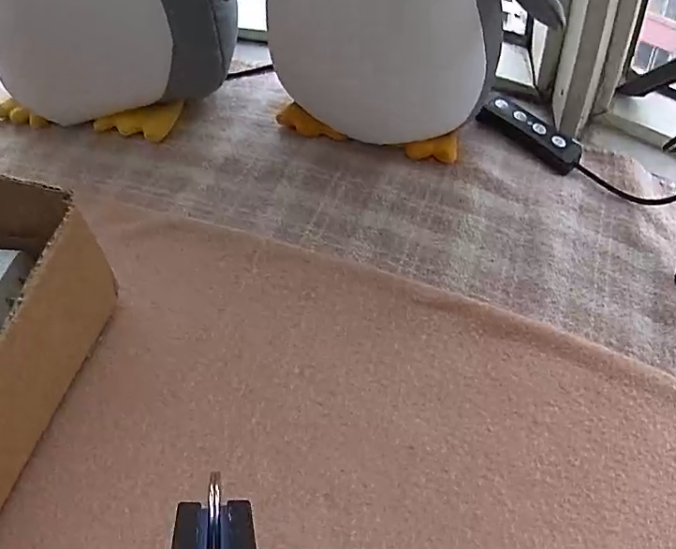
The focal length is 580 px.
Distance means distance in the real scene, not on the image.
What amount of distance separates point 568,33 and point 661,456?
230 mm

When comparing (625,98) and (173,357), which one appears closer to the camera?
(173,357)

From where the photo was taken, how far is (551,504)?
20.3cm

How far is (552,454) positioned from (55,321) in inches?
8.07

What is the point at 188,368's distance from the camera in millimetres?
238

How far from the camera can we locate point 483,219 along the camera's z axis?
0.295 m

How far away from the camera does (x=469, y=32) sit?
26.0 centimetres

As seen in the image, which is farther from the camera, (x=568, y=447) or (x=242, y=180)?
(x=242, y=180)

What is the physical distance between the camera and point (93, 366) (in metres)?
0.238

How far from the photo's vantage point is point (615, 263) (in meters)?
0.280

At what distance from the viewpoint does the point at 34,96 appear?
328mm

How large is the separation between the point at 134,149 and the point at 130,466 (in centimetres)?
20.1

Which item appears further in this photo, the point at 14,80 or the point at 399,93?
the point at 14,80

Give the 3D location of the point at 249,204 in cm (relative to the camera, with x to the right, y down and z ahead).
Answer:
(-4.5, -3.7, 29.9)

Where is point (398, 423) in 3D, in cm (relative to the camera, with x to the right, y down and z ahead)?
(2.5, 5.8, 22.4)

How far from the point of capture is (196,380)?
0.768 feet

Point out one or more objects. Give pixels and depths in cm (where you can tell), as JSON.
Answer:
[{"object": "tabletop", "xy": [536, 468], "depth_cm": 21.2}, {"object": "key ring", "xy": [214, 487]}]

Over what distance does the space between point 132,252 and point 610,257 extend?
0.247m
